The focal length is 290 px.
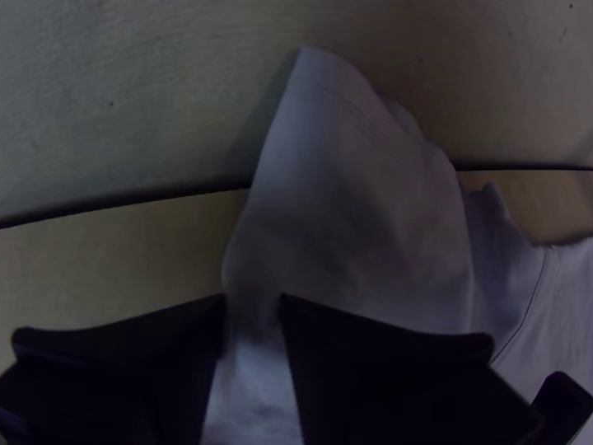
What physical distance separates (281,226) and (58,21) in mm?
117

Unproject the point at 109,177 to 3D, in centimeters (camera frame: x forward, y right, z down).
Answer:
(13.2, -10.2, -2.6)

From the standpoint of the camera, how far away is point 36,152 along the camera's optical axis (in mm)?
96

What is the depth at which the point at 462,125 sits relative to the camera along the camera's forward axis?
15.9 cm

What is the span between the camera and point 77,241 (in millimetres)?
118

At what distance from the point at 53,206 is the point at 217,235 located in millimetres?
119

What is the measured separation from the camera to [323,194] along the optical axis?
11.2cm

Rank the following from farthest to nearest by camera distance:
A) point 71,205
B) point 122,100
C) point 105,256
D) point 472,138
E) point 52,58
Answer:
1. point 472,138
2. point 71,205
3. point 105,256
4. point 122,100
5. point 52,58

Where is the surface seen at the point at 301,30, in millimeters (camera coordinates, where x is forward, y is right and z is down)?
(90, 4, -72)

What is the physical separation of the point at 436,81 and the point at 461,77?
18mm

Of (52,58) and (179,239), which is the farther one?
(179,239)

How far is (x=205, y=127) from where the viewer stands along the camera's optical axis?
12.3cm

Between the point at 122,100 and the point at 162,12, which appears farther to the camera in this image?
the point at 122,100

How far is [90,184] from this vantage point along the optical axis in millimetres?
131

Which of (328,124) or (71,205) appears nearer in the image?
(328,124)

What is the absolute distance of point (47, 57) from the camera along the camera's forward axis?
0.061m

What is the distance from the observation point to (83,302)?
0.106 metres

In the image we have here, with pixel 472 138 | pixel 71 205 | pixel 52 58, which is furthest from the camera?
pixel 472 138

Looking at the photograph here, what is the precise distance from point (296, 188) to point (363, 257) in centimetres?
4.2

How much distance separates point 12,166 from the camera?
0.307 ft

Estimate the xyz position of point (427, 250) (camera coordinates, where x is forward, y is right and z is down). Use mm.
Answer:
(133, 67, 14)

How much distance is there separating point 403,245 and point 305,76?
8.6 cm

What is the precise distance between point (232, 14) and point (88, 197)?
13.7cm
